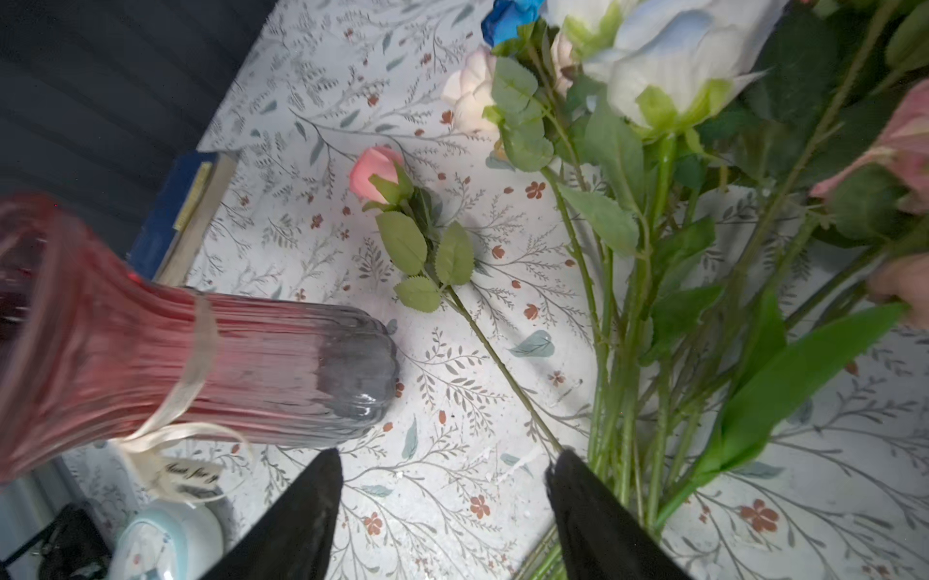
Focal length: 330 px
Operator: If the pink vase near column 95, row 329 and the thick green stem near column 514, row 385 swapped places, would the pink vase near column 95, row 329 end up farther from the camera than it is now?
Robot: yes
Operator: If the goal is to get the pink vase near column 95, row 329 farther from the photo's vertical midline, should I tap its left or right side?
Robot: right
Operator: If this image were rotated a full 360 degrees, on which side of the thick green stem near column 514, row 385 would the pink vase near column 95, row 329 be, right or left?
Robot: left
